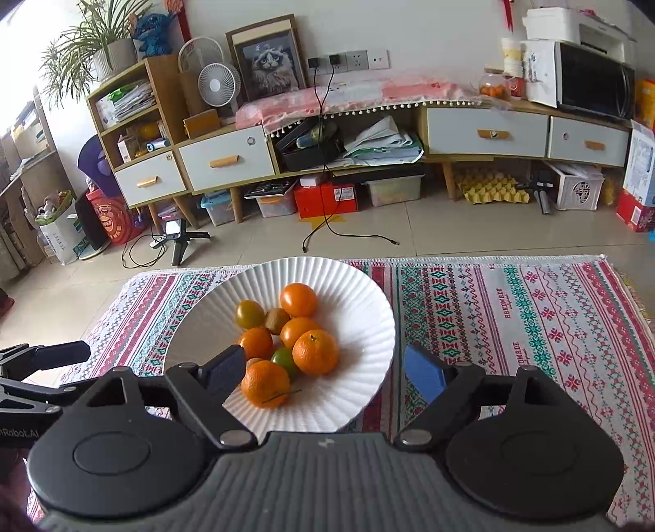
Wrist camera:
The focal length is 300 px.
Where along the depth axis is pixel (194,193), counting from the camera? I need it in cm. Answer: Depth: 112.9 centimetres.
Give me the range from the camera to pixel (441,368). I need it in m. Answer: Close to 0.095 metres.
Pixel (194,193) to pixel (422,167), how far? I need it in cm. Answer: Close to 89.4 centimetres.
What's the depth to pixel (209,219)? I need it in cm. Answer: Maybe 129.6 centimetres.
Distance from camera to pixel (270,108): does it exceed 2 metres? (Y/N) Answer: N
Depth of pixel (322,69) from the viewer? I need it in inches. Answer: Somewhere near 38.9 inches.
